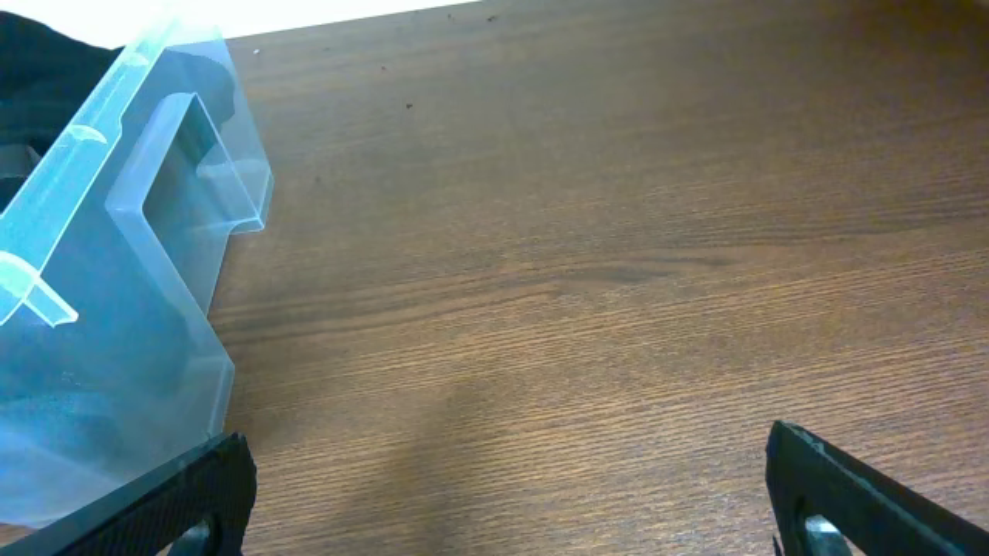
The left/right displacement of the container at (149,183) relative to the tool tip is 13.5 cm left.
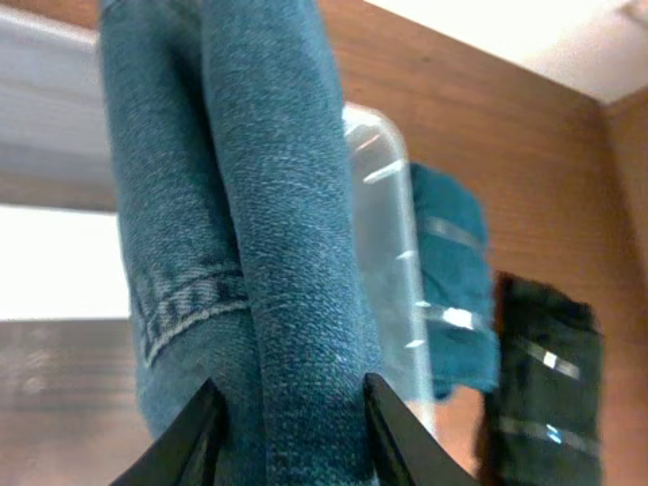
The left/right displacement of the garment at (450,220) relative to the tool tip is 12.5 cm right.
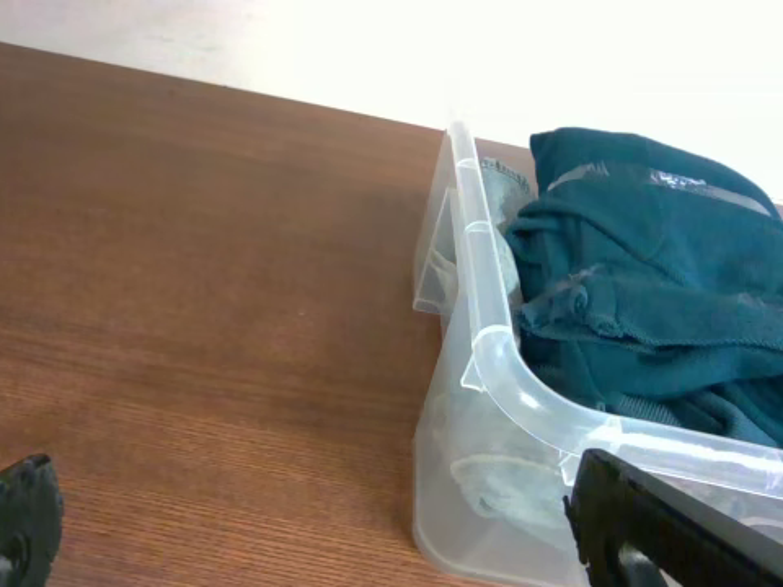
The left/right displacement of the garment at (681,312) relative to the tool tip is 13.9 cm right.
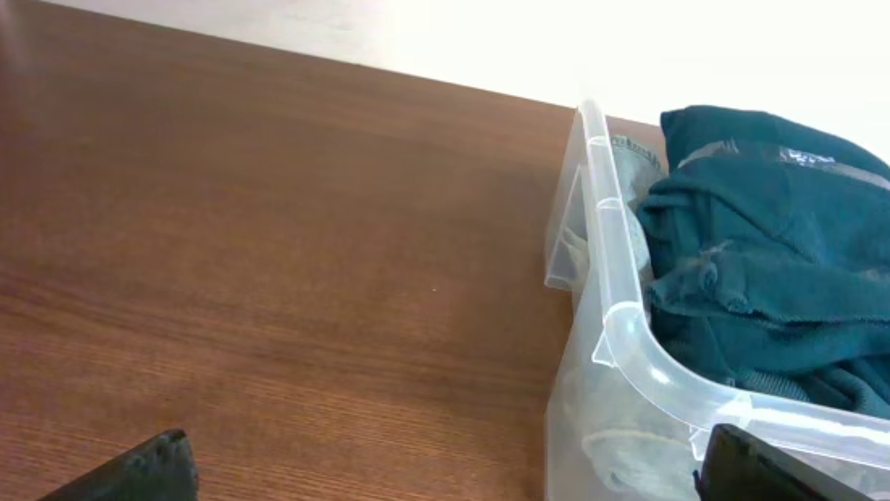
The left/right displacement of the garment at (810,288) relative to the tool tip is 13.9 cm right.
